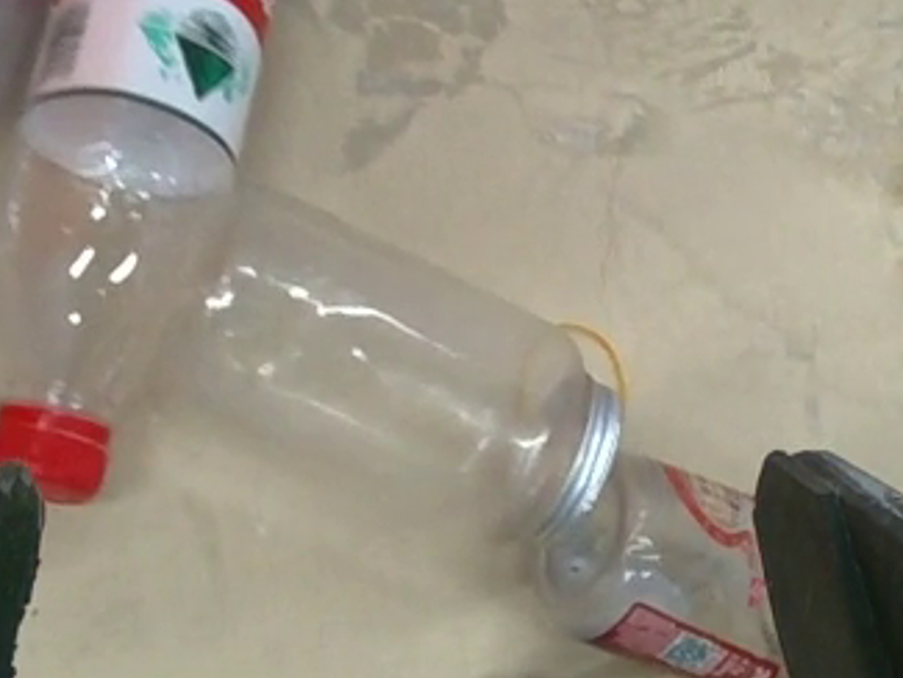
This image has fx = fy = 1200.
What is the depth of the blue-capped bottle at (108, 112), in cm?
32.1
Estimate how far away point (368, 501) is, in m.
0.376
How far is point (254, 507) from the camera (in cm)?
36.3
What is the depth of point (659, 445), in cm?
41.5
